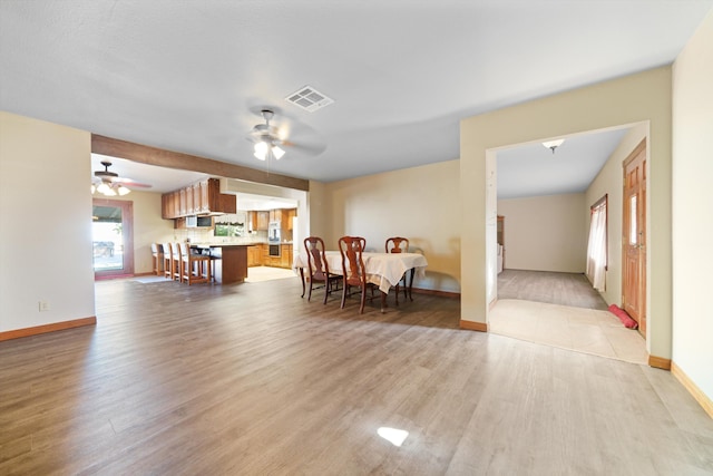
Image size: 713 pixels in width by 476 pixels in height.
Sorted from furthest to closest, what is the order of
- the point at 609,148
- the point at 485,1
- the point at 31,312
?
the point at 609,148 → the point at 31,312 → the point at 485,1

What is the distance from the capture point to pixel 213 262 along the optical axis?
6.47 m

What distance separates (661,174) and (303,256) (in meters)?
4.27

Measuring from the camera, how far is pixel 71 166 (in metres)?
3.21

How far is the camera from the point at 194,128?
10.8ft

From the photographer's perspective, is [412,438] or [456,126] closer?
[412,438]

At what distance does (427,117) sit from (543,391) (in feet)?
8.99

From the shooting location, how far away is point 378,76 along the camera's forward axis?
2238 millimetres

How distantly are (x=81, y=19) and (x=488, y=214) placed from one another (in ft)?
11.8

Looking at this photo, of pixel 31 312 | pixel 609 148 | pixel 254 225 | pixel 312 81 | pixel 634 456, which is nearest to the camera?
pixel 634 456

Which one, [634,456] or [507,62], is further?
[507,62]

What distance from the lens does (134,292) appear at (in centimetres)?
524

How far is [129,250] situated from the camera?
24.1 ft

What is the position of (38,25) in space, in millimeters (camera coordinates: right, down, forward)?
(-1944, -1301, 1640)

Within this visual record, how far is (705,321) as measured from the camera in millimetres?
1643

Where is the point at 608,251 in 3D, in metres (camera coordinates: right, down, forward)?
(4.14, 0.22, 4.41)

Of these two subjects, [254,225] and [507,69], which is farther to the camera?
[254,225]

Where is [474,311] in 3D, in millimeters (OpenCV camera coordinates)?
(1310, 820, 2990)

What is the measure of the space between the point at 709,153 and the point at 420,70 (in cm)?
189

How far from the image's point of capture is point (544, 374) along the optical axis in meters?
2.05

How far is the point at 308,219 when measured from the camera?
642 centimetres

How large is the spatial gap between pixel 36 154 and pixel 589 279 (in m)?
9.77

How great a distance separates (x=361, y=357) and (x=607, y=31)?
2.93m
